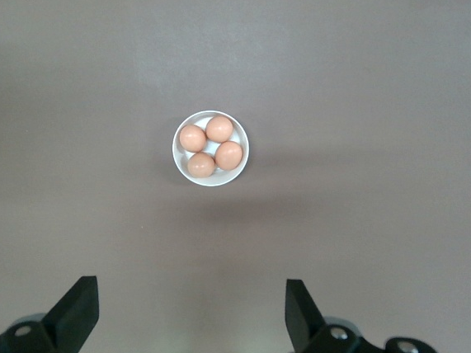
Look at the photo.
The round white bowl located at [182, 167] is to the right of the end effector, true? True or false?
False.
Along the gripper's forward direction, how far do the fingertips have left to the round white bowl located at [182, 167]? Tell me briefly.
Roughly 0.354 m.
